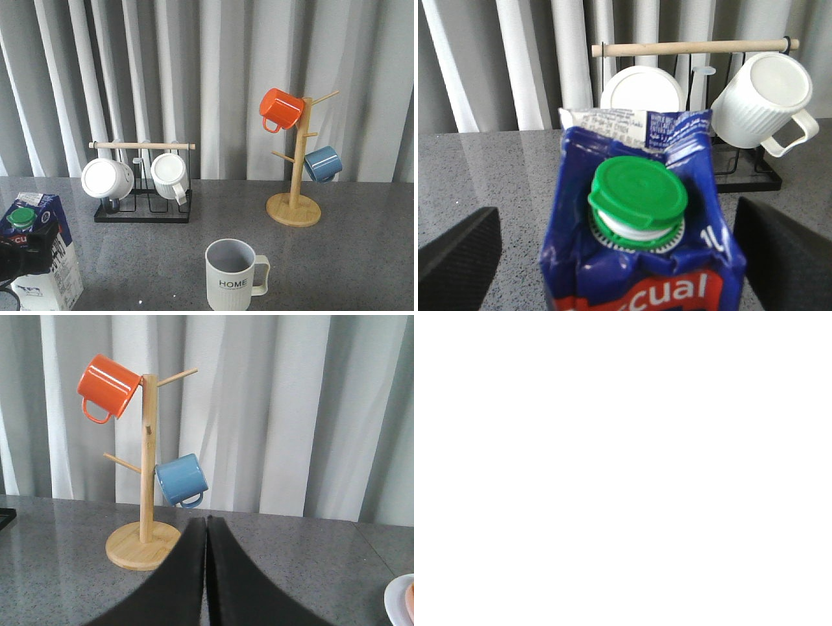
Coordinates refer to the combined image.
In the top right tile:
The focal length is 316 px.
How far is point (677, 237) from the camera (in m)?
0.100
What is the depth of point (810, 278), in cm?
6.8
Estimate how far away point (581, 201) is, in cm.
10.3
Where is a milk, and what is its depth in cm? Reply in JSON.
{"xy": [638, 260], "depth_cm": 9.3}
